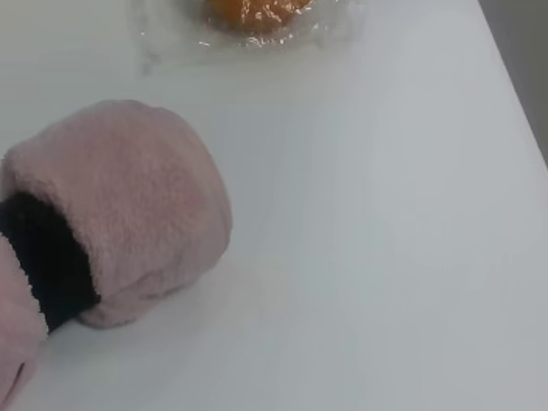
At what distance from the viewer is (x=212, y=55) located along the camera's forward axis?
53.1 centimetres

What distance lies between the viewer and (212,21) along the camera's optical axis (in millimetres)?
546

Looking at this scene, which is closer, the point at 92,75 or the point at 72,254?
the point at 72,254

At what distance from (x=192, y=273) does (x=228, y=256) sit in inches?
2.09

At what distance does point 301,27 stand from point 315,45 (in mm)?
14

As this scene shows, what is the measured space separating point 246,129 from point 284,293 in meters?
0.10

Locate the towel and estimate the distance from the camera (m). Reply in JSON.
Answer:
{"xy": [2, 284], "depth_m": 0.343}

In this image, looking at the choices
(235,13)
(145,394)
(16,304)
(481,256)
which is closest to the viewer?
(16,304)

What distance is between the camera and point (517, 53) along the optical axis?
41.24 inches

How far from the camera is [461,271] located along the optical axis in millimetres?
457

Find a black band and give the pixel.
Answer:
(44, 263)

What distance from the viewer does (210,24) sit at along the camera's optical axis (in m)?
0.55

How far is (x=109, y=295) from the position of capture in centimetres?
37.9

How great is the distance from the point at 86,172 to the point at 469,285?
0.623 ft

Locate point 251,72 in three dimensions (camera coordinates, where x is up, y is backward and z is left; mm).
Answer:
(74, -527, 13)

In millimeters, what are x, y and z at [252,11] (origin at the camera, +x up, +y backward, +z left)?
(108, -533, 12)

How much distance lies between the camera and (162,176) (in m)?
0.38

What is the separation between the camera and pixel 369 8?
570 mm

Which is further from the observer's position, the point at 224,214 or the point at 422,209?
the point at 422,209
